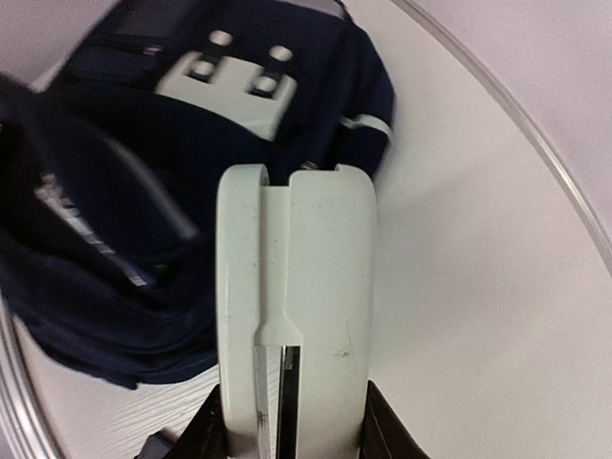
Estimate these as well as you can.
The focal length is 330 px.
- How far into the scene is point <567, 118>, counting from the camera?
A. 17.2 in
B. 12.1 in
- B
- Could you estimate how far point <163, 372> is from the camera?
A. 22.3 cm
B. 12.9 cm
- A
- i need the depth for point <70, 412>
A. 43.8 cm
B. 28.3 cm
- B
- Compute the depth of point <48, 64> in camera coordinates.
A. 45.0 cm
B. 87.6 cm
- A
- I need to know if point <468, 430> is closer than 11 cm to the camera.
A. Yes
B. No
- B
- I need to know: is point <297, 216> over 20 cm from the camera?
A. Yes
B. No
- B
